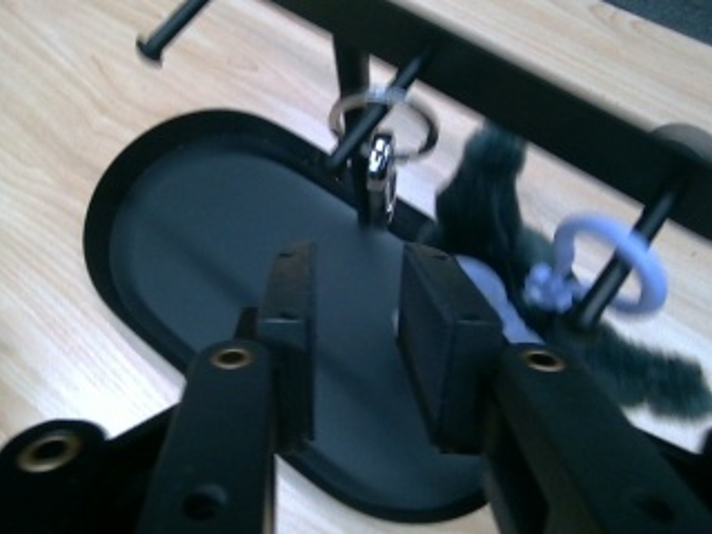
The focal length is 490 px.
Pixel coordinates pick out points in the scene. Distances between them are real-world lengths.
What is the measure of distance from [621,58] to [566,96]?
0.28 meters

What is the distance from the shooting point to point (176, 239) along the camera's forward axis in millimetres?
309

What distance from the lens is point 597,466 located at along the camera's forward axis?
0.175ft

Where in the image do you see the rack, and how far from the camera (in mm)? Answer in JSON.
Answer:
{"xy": [557, 114], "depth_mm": 117}

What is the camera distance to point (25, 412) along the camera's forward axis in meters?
0.28

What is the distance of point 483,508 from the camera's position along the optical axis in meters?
0.26

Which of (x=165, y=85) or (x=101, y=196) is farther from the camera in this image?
(x=165, y=85)

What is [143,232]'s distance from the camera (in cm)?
31.2

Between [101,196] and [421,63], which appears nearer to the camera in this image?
[421,63]

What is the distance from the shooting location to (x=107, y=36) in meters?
0.36

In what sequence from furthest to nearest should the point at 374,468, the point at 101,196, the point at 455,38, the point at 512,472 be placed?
the point at 101,196, the point at 374,468, the point at 455,38, the point at 512,472

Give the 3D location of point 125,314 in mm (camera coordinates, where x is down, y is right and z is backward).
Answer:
(30, -142, -288)

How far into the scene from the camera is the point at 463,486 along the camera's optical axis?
263 mm

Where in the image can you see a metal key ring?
(383,116)

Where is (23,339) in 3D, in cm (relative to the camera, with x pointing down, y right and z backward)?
(4.7, -21.5, -29.6)

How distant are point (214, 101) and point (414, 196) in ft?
0.52

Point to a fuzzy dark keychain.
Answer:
[481, 188]

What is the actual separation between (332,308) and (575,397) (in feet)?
0.76

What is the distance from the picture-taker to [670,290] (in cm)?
29.2

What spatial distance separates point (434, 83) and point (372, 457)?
20.7 cm
